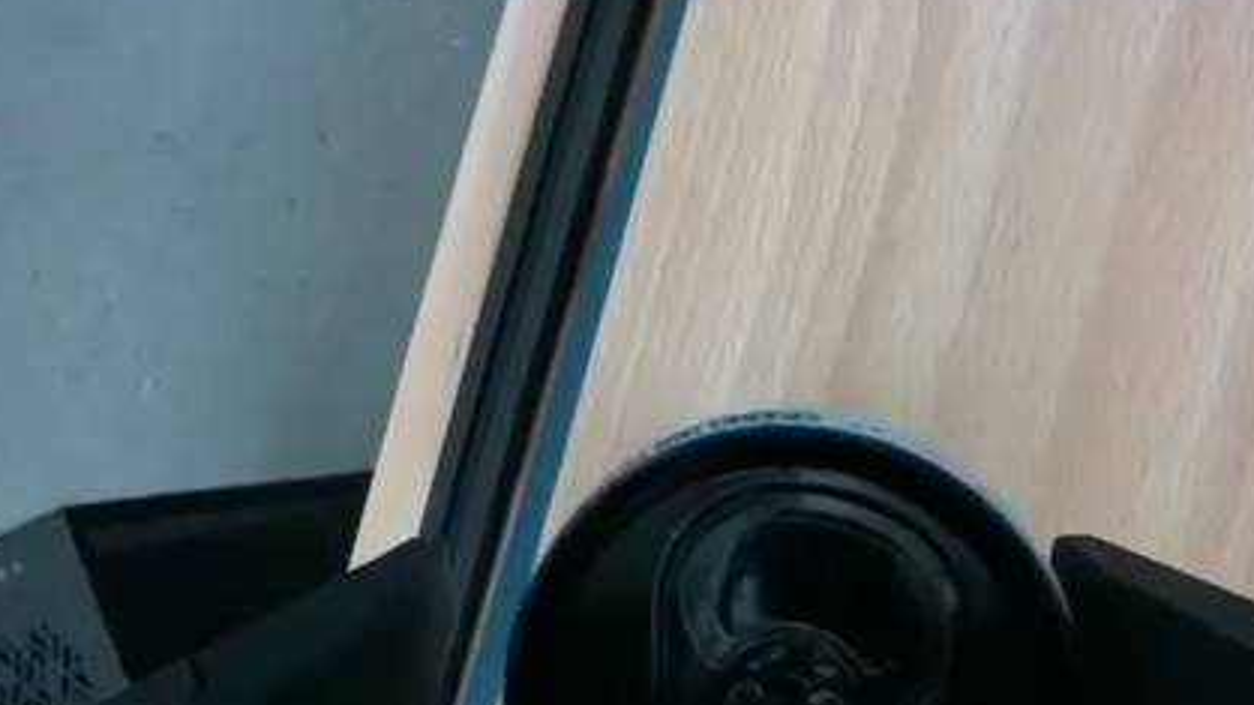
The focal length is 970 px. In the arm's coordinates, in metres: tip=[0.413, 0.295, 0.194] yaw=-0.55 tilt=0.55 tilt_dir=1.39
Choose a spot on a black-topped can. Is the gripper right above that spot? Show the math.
Black-topped can: pixel (799, 673)
Where the gripper would land: (749, 579)
Gap right in the picture ≈ 0.007 m
Gap up in the picture ≈ -0.009 m
Picture right, in the arm's axes = (cos(yaw), sin(yaw)) = (cos(-0.55), sin(-0.55)) = (0.853, -0.523)
Picture up, in the arm's axes = (-sin(yaw), cos(yaw)) = (0.523, 0.853)
Move = gap right * picture right + gap up * picture up = 0.007 * (0.853, -0.523) + (-0.009) * (0.523, 0.853) = (0.001, -0.011) m
Goal = tip + move = (0.413, 0.295) + (0.001, -0.011) = (0.414, 0.284) m
Distance to move = sqrt(0.001^2 + (-0.011)^2) = 0.011 m
Lined up (within 0.02 m)? 0.011 < 0.02, so yes
